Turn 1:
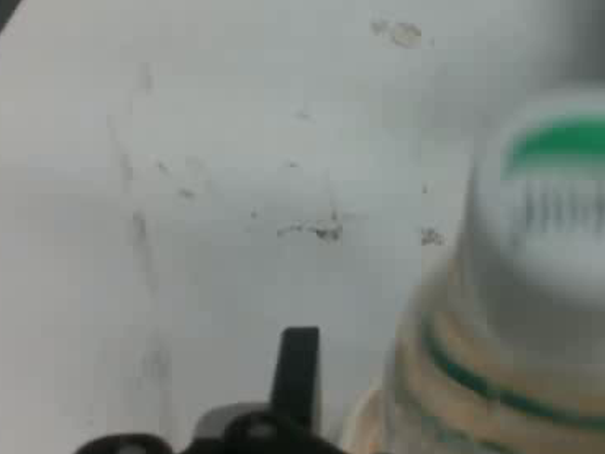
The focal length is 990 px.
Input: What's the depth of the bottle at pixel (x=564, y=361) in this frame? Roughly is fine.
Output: ~13 centimeters.
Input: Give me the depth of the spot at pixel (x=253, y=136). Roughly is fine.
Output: ~37 centimeters.
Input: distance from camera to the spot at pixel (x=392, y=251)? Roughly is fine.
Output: ~34 centimeters.
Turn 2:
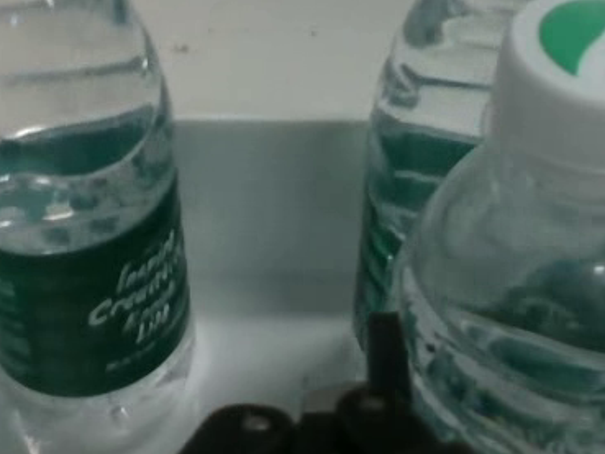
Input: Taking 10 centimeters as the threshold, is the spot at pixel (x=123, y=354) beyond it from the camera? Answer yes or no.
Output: Yes.
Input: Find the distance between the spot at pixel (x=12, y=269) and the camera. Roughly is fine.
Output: ~26 centimeters.
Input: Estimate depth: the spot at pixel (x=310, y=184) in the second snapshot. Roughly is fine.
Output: ~33 centimeters.
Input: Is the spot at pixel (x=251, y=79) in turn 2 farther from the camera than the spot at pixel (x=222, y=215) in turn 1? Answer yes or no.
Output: Yes.
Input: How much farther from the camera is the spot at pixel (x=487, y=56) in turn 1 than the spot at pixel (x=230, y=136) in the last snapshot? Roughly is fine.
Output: 7 centimeters.
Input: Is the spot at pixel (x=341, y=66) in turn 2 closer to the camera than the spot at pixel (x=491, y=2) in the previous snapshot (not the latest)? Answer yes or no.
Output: No.
